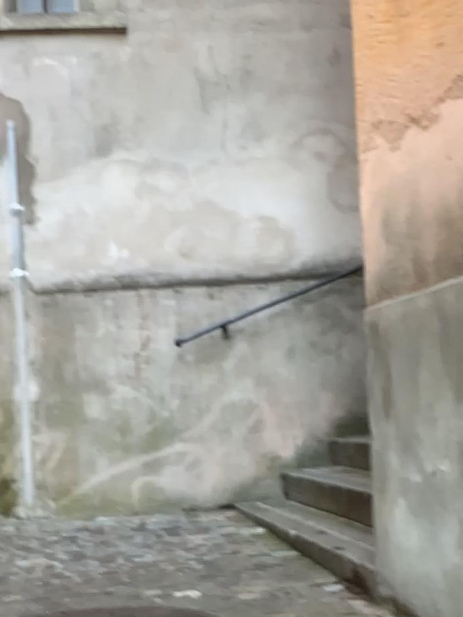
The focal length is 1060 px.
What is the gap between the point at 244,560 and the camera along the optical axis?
4103 millimetres

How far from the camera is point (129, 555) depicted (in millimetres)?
4367

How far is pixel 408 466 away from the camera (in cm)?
314

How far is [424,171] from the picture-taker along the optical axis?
3022 millimetres

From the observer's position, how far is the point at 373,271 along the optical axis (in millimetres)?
3353

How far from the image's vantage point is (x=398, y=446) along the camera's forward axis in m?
3.22
